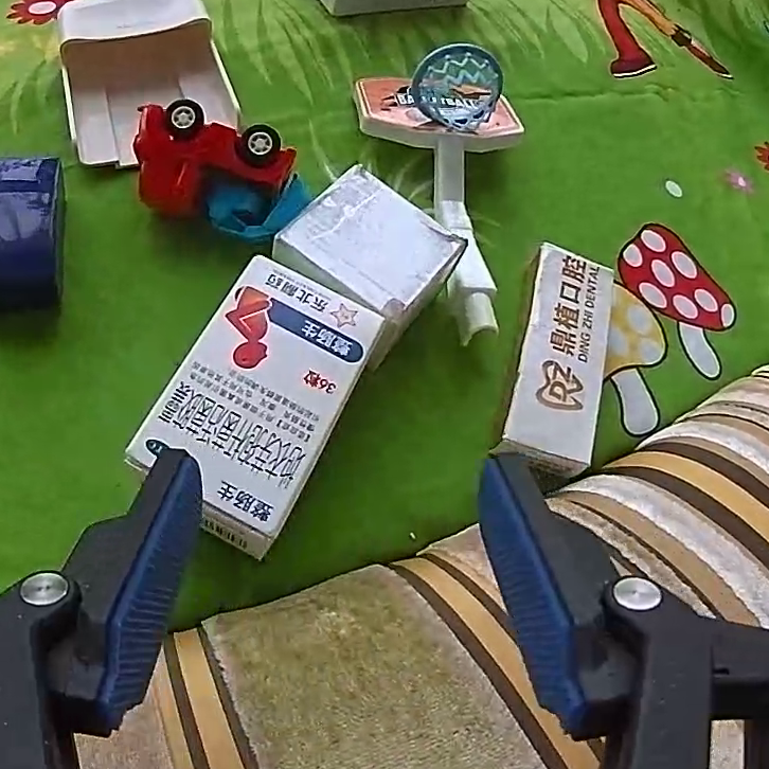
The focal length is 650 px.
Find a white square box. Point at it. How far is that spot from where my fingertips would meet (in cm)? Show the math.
Where the fingertips would meet: pixel (335, 462), depth ≈ 13.1 cm
White square box: pixel (370, 250), depth ≈ 19.2 cm
Ahead = object depth − fingertip depth = 19.2 − 13.1 = 6.1 cm
Right of the fingertips ≈ 1.0 cm
Down from the fingertips ≈ -4.7 cm
Distance = √(ahead² + right² + down²) = √(6.1² + 1.0² + (-4.7)²) = 7.8 cm
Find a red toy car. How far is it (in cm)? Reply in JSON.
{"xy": [213, 165], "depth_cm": 20.5}
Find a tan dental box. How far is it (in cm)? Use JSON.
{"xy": [566, 356], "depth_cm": 20.7}
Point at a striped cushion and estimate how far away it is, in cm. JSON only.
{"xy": [401, 705], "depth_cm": 11.4}
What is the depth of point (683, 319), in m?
0.25
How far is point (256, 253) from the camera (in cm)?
22.4
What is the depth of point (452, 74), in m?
0.22
